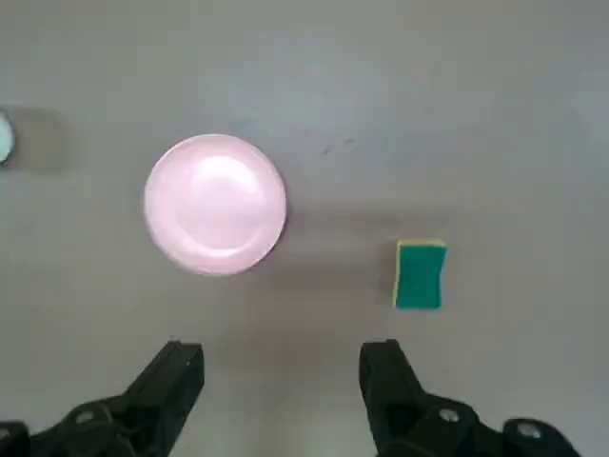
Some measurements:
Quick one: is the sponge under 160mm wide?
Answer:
yes
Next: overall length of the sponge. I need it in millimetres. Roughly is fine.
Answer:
103
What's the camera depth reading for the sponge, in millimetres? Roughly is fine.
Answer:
542
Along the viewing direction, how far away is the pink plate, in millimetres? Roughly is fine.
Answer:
538
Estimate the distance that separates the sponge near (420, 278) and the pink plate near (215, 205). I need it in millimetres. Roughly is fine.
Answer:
319
